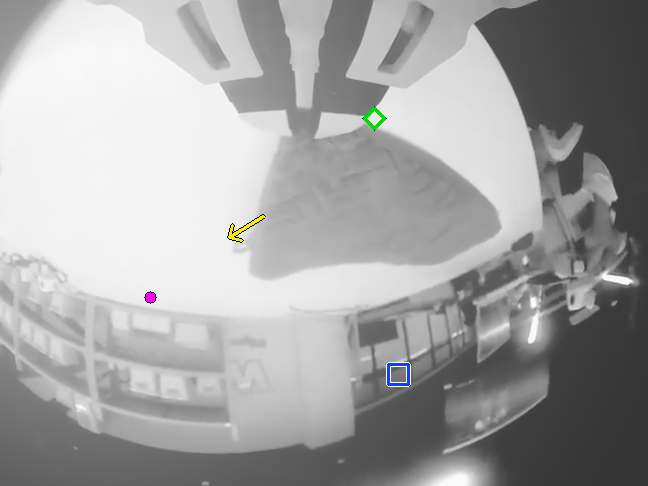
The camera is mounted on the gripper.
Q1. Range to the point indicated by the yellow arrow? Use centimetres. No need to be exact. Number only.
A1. 25

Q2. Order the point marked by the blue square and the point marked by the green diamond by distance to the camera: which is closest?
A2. point marked by the green diamond

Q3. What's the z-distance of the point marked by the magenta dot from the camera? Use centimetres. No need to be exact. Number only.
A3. 56

